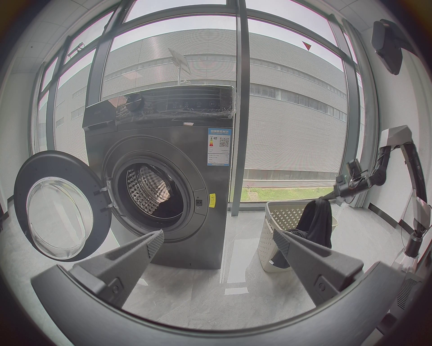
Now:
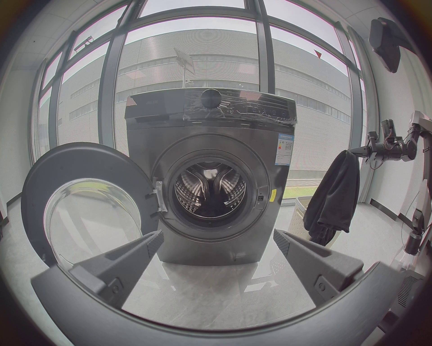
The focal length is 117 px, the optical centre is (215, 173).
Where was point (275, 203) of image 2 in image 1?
[218, 208]
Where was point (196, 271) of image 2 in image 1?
[155, 269]
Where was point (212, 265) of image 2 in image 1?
[170, 265]
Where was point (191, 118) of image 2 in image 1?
[122, 123]
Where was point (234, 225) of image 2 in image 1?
[177, 228]
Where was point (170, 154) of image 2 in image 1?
[112, 156]
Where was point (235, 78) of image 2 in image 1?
[210, 76]
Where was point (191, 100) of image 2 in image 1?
[122, 106]
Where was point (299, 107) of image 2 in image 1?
[282, 102]
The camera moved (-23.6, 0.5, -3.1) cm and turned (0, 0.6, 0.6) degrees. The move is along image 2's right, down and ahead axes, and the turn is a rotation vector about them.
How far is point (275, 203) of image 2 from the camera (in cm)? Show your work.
In image 1: (218, 208)
Lens distortion: too large to triangulate
Depth ≈ 43.6 cm
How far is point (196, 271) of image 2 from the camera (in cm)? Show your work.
In image 1: (155, 269)
Lens distortion: too large to triangulate
Depth ≈ 53.4 cm
